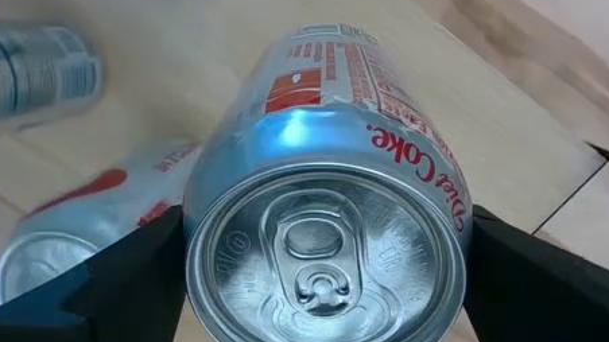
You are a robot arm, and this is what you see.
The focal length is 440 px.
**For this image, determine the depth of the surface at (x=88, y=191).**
0.165 m.

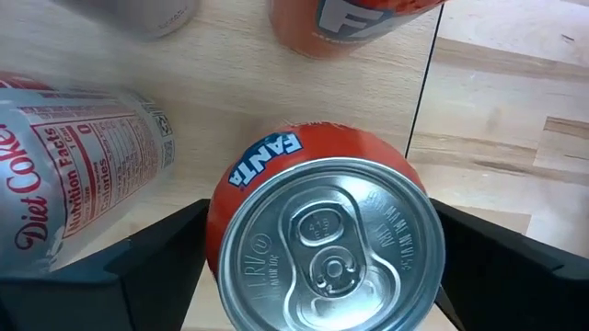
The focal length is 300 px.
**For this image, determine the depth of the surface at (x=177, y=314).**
0.078 m.

